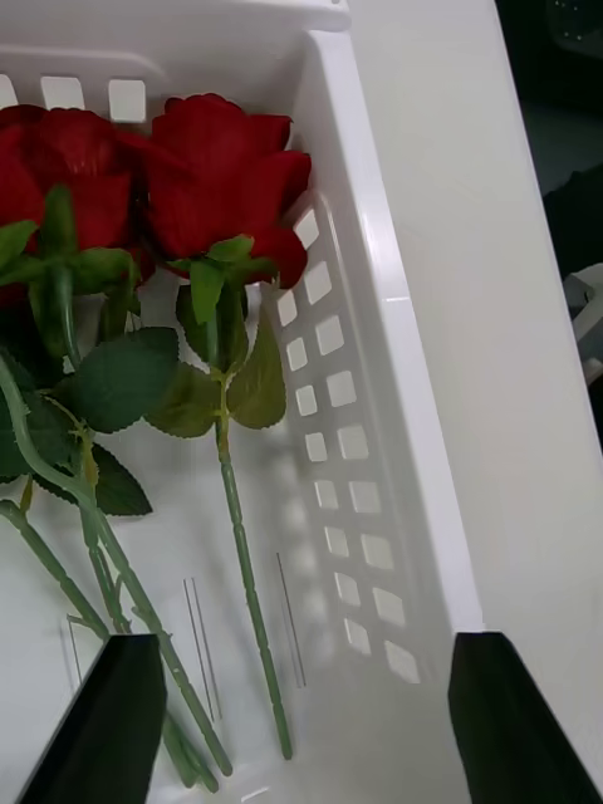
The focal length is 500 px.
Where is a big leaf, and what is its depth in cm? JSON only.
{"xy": [258, 395], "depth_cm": 21.0}
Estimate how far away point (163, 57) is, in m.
0.189
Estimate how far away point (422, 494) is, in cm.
18.5
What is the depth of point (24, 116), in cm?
18.7
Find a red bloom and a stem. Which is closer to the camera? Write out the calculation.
Red bloom: at (201, 171), depth ≈ 18.2 cm
Stem: at (229, 481), depth ≈ 24.3 cm
Depths: 18.2 < 24.3
Closer to the camera: red bloom
